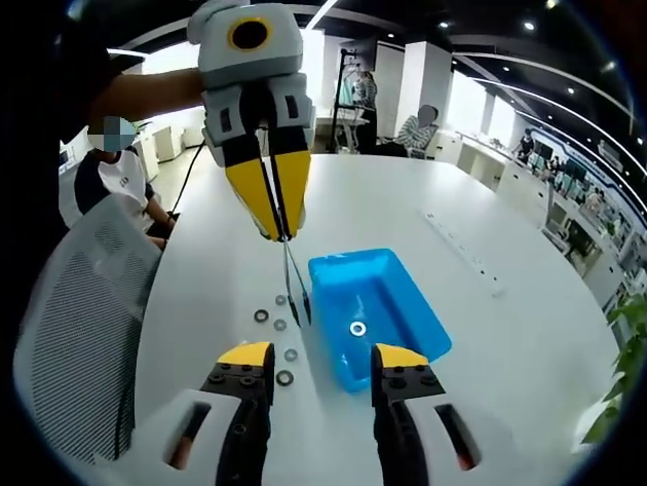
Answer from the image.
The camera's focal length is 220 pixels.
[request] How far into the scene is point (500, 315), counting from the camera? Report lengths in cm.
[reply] Around 26.3cm
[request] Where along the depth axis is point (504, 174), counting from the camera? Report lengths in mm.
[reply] Around 1737mm
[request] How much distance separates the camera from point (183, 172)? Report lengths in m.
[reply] Around 2.640m
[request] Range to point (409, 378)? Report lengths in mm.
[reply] Around 70mm
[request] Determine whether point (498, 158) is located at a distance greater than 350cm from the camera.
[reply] No
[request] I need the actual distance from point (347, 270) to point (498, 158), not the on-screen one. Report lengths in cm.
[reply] Around 330.7cm
